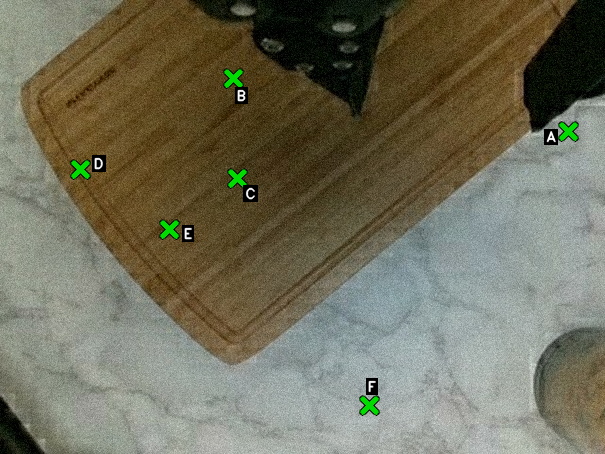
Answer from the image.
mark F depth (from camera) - 47.4 cm.
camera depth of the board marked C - 47.8 cm.
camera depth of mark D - 48.6 cm.
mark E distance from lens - 47.8 cm.
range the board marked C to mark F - 21.4 cm.
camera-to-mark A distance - 48.1 cm.
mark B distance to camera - 48.3 cm.
